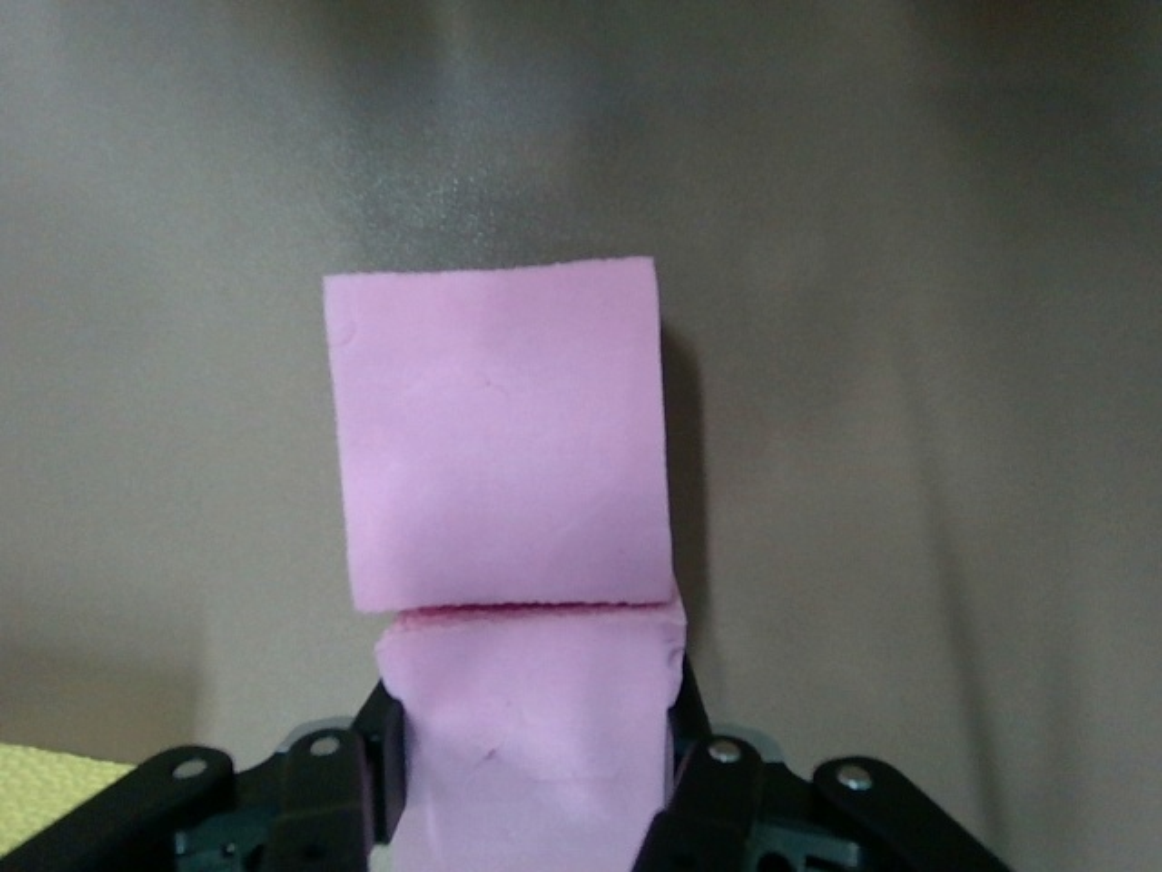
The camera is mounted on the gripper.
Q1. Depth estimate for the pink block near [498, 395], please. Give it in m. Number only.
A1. 0.125

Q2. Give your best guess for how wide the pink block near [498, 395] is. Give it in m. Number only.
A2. 0.058

